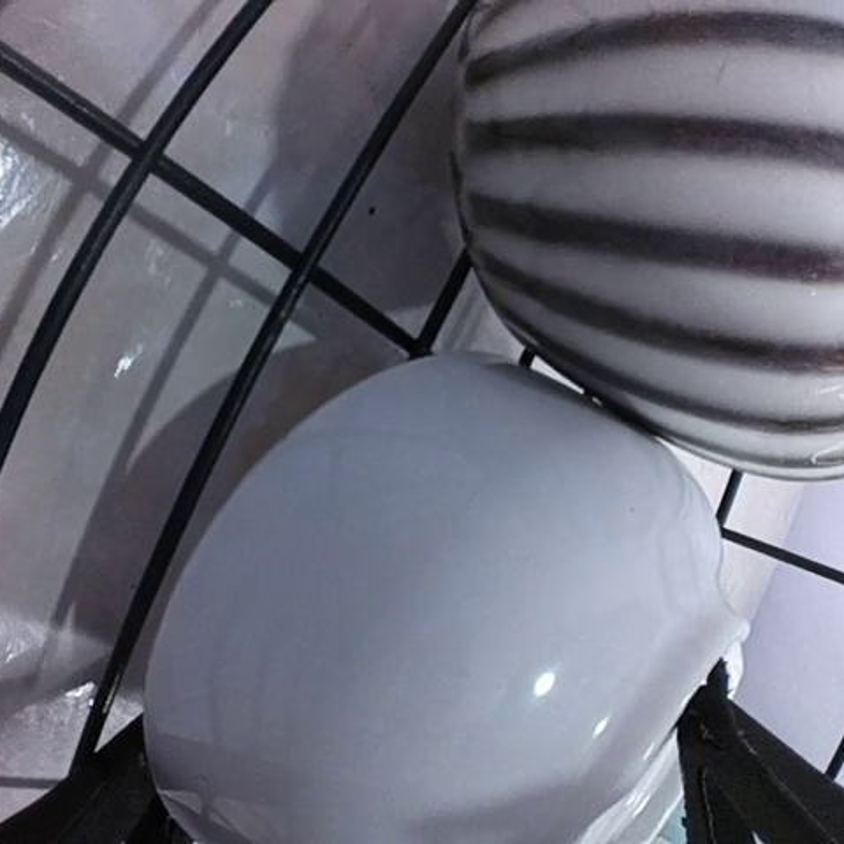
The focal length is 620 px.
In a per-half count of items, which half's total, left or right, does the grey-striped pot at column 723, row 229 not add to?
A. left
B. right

A

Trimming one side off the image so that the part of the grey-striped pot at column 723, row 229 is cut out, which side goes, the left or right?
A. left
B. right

B

